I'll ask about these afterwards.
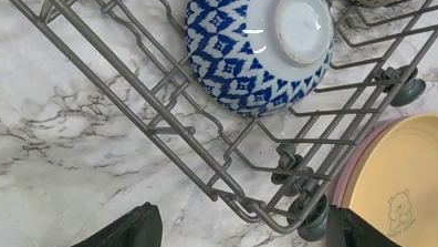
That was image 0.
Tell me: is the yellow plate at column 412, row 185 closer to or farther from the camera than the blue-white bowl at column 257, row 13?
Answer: farther
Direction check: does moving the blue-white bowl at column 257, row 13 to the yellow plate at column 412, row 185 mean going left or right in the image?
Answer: right
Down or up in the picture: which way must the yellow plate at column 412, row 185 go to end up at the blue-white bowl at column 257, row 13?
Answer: up
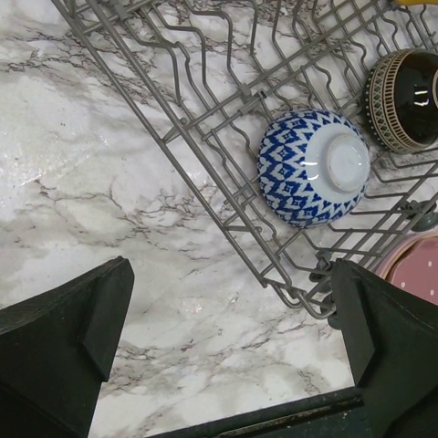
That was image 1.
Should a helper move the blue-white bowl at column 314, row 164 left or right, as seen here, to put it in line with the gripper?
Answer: left
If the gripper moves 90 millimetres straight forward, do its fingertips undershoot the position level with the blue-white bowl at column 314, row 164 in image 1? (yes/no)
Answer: yes
